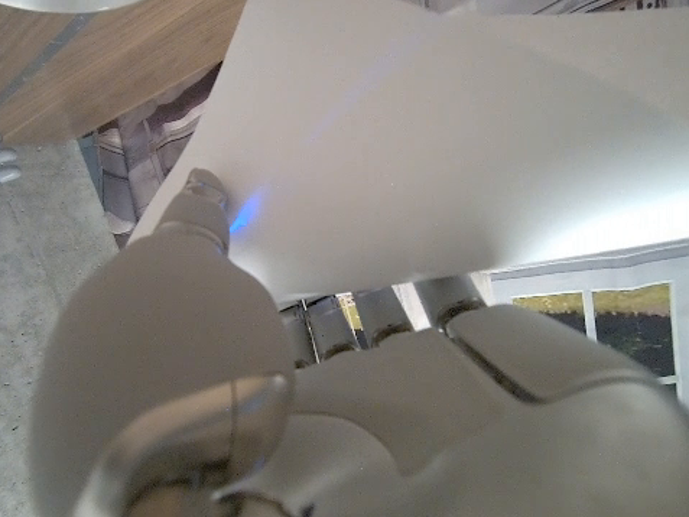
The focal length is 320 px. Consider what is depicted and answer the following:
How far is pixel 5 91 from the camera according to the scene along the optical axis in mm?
386

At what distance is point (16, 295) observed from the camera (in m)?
0.576

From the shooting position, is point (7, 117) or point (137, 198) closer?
point (7, 117)

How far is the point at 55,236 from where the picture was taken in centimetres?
64.9

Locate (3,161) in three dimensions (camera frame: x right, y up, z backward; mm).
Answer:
(-400, 106, -321)

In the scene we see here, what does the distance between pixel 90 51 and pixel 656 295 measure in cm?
76.9

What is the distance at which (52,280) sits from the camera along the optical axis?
63.2 centimetres

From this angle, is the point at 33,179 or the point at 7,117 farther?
the point at 33,179

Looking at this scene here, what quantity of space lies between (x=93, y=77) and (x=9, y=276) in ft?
1.485

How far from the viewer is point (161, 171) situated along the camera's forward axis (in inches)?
26.95

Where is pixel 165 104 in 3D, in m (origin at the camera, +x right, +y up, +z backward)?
(-0.385, 0.303, -0.643)

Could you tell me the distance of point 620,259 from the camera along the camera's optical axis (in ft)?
1.559

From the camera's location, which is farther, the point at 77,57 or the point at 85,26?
the point at 77,57

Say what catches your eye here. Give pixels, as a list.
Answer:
- paper (458,143)

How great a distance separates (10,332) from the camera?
1.839 ft

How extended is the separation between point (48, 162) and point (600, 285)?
3.496 feet

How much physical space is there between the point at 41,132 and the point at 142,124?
19.5 cm

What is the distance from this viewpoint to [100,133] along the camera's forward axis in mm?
686
